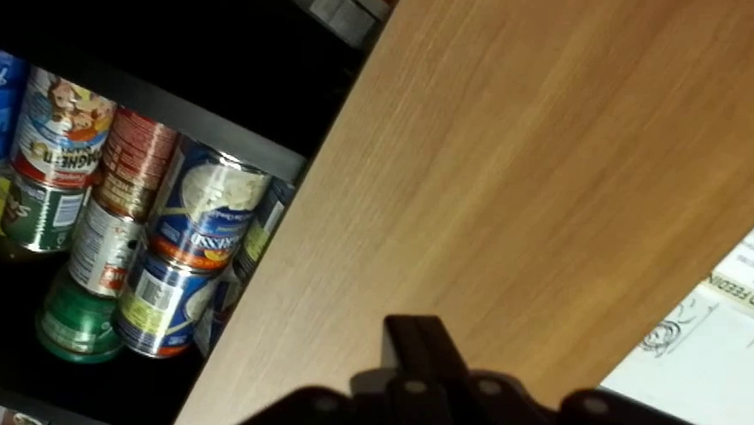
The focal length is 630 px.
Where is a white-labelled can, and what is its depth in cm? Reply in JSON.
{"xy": [64, 130], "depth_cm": 50.1}
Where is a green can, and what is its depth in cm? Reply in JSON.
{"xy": [78, 322], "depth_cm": 58.8}
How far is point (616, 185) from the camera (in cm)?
45.4
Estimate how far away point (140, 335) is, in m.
0.56
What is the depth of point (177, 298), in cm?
53.5
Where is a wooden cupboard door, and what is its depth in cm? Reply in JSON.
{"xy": [489, 168], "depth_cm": 44.8}
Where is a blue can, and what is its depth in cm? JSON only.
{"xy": [208, 204], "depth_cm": 49.1}
